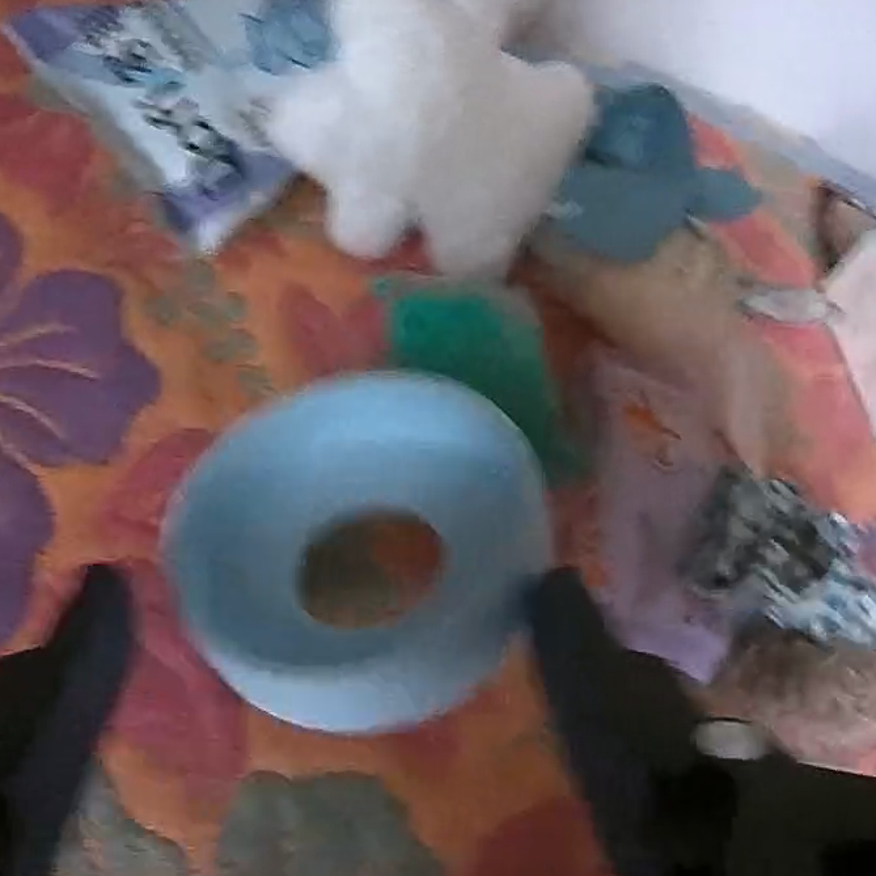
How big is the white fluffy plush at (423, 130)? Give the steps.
Actual size ≈ 6.8 cm
Endpoints: (353, 254), (480, 33)
Size in the image = √((480 - 353)² + (254 - 33)²) = 255 px
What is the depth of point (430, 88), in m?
0.190
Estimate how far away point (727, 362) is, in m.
0.222
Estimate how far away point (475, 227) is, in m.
0.218
